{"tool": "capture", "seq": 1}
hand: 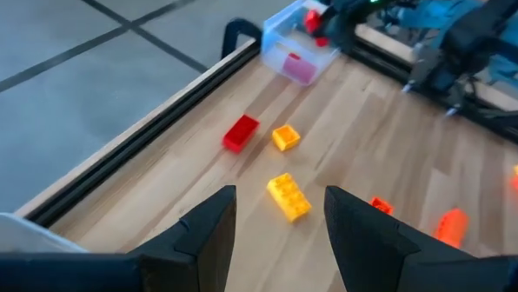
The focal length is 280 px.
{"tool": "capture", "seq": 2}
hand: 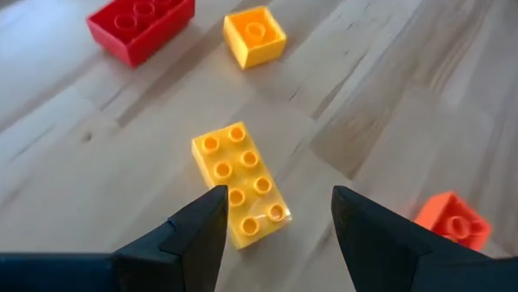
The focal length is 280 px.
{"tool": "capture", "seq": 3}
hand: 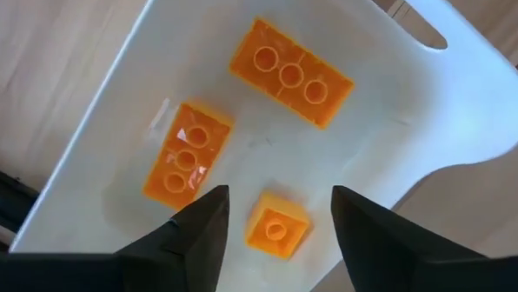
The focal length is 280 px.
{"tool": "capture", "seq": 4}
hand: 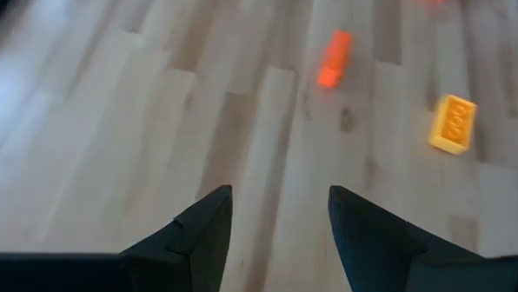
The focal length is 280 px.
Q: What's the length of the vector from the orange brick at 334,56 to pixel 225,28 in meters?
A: Best guess: 0.157 m.
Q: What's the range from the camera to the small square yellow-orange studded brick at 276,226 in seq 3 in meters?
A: Somewhere near 0.191 m.
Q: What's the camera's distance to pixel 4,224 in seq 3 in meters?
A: I'd estimate 0.186 m.
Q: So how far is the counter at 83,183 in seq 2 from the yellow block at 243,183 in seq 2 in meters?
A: Close to 0.089 m.
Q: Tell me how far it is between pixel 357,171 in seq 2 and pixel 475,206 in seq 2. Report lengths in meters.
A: approx 0.093 m
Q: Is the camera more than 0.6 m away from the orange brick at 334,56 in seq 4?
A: No
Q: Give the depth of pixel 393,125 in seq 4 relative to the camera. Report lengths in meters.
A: 0.342 m.
